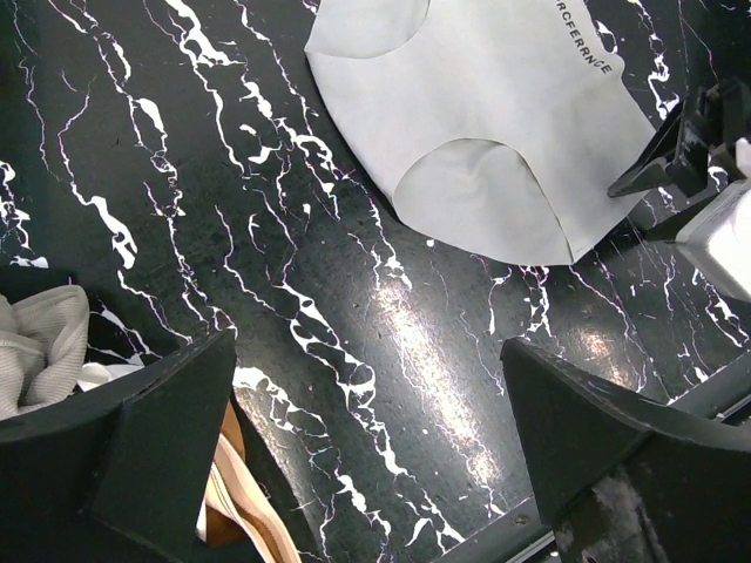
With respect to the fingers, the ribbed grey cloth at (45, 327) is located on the left.
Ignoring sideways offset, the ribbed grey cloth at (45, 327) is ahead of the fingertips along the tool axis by 7 centimetres.
